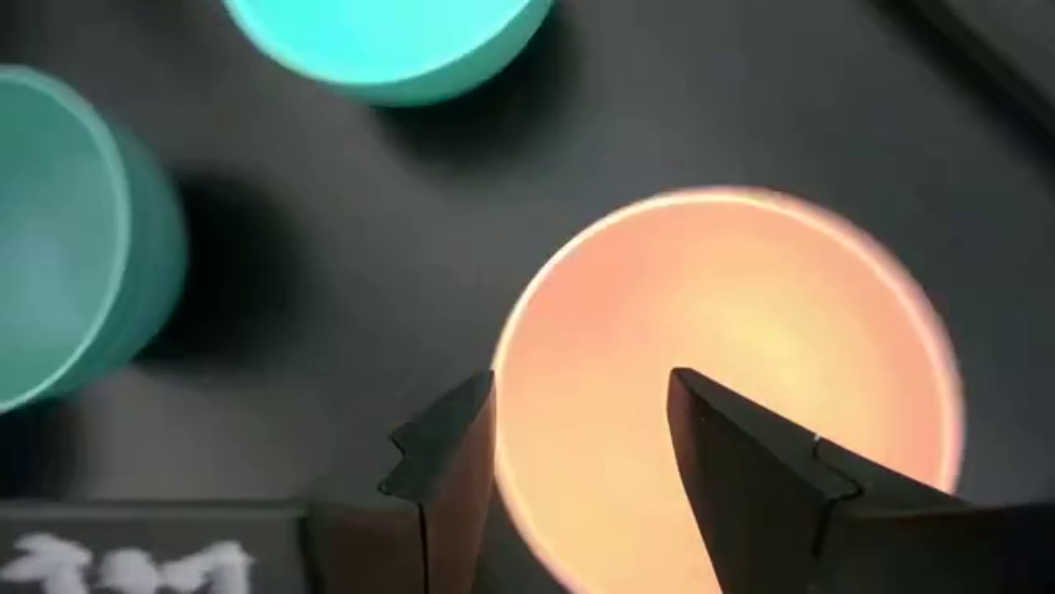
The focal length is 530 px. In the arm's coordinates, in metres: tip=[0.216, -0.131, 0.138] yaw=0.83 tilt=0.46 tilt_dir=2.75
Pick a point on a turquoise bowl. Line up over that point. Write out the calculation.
Turquoise bowl: at (93, 238)
Where the gripper would land: (603, 362)
Gap right in the image ≈ -0.279 m
Gap up in the image ≈ 0.066 m
Image right, in the arm's axes = (cos(yaw), sin(yaw)) = (cos(0.83), sin(0.83)) = (0.675, 0.738)
Image up, in the arm's axes = (-sin(yaw), cos(yaw)) = (-0.738, 0.675)
Move = gap right × image right + gap up × image up = -0.279 × (0.675, 0.738) + 0.066 × (-0.738, 0.675) = (-0.237, -0.161) m
Target = tip + move = (0.216, -0.131) + (-0.237, -0.161) = (-0.021, -0.292) m
Length of the move = √((-0.237)² + (-0.161)²) = 0.287 m
Lined up before moving (within 0.02 m)? 0.287 ≥ 0.02, so no
